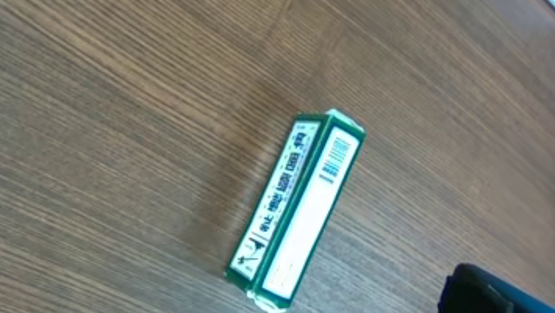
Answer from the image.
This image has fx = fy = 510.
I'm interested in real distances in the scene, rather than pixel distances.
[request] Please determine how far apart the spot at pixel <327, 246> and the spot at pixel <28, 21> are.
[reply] They're about 0.199 m apart.
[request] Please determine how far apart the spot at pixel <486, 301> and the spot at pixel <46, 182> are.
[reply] They're about 0.186 m apart.
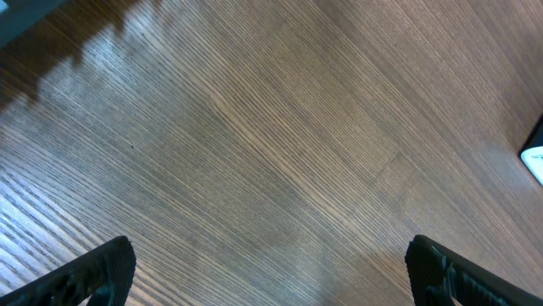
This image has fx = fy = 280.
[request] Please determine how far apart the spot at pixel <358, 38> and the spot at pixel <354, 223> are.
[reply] They're about 0.174 m apart.
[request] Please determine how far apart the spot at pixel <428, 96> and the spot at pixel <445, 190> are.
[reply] They're about 0.102 m apart.
